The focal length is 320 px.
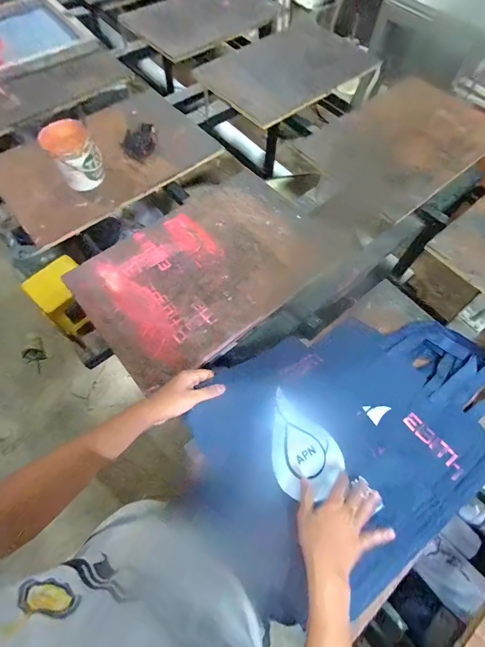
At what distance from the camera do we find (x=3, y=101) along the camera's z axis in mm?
1152

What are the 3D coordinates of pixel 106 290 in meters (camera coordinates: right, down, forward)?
(-0.321, -0.077, 0.762)

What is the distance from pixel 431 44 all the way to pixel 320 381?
215.4 cm

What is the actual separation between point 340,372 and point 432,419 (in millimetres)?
192

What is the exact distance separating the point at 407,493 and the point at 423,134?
3.488ft

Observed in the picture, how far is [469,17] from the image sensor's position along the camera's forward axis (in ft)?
5.129

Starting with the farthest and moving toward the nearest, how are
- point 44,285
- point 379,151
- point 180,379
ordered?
point 44,285 > point 379,151 > point 180,379

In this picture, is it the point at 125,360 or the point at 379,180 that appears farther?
the point at 379,180

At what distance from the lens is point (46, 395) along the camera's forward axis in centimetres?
154.1

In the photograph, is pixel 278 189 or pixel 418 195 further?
pixel 278 189

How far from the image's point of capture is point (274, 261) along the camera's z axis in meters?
0.856

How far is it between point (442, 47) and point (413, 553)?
92.27 inches

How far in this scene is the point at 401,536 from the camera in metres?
0.543

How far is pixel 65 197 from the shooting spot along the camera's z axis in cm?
87.4

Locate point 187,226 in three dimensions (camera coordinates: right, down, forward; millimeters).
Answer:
(-143, -255, 845)

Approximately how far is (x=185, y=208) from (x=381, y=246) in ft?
1.948

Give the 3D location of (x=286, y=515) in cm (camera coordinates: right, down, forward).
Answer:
(7.2, 31.5, 52.8)

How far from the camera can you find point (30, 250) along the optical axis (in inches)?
67.42

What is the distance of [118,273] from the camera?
0.787 meters

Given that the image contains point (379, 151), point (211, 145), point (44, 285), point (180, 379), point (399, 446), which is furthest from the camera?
point (44, 285)

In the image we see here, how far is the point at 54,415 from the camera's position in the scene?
5.055ft

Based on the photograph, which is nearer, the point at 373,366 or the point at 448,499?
the point at 448,499

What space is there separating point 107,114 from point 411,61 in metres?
1.884
